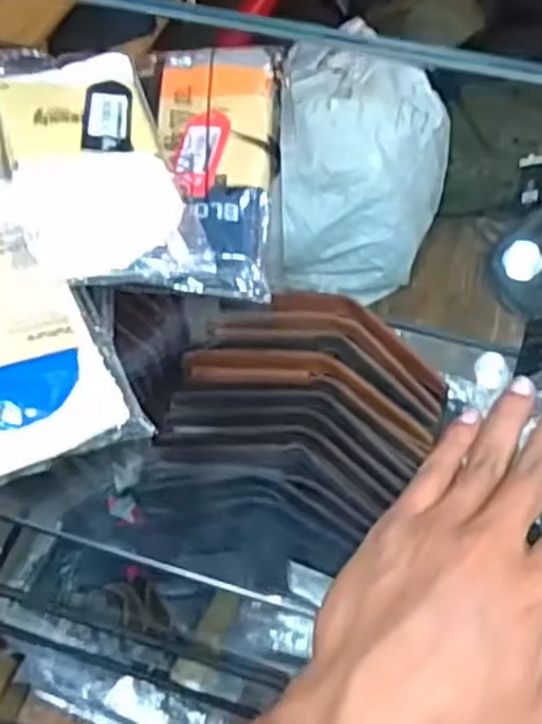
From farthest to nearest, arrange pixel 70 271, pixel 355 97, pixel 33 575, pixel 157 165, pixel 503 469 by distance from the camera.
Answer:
1. pixel 355 97
2. pixel 33 575
3. pixel 157 165
4. pixel 70 271
5. pixel 503 469

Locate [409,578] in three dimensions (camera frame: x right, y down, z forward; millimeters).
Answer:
(55, 84, 333)

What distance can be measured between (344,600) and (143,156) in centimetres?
26.4

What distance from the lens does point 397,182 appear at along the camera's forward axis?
1.669m

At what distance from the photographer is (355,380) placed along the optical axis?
65.3 centimetres

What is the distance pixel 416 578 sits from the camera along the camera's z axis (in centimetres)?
33.1

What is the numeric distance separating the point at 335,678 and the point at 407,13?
5.664ft

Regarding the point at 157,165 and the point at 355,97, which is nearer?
the point at 157,165

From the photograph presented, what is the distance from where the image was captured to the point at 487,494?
1.174 feet

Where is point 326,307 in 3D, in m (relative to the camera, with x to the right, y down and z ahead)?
(0.047, -0.048, 0.688)

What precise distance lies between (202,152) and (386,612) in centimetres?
28.1

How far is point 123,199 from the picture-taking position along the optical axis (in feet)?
1.462

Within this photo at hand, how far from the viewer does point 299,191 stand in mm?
1652

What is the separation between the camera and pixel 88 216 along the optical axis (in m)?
0.435

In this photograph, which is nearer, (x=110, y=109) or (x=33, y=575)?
(x=110, y=109)

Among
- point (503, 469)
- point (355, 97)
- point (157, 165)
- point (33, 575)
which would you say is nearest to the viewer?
point (503, 469)

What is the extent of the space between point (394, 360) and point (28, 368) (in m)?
0.342

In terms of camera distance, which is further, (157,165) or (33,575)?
(33,575)

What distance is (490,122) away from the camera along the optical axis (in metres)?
1.820

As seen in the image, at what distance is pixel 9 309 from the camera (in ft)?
1.326

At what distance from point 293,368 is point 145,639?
43.8 cm

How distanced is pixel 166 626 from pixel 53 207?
2.075 ft

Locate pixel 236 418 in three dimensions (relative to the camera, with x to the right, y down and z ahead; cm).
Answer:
(-2.6, 4.1, 64.2)
